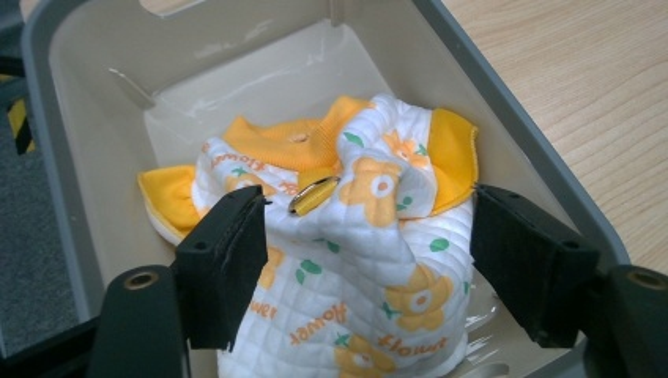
In the depth comparison of the crumpled garment seen at (355, 260) and the spot at pixel (541, 224), the closer one is the spot at pixel (541, 224).
From the lens, the spot at pixel (60, 169) is about 148 mm away.
The estimated depth of the spot at pixel (391, 131) from the camera is 186 mm.
